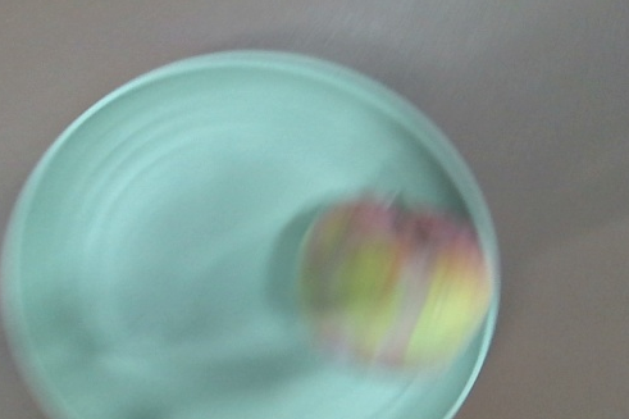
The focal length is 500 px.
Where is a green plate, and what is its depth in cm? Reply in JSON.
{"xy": [163, 347], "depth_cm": 26.5}
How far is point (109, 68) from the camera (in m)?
0.224
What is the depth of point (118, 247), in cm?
24.8
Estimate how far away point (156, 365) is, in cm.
26.8
